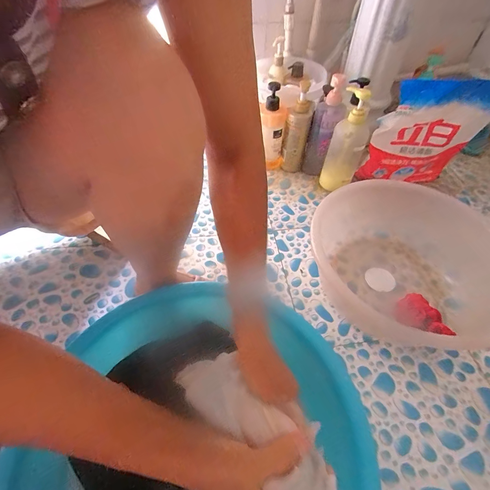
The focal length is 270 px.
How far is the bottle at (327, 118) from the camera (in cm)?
74.7
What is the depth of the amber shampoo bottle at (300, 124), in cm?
76.0
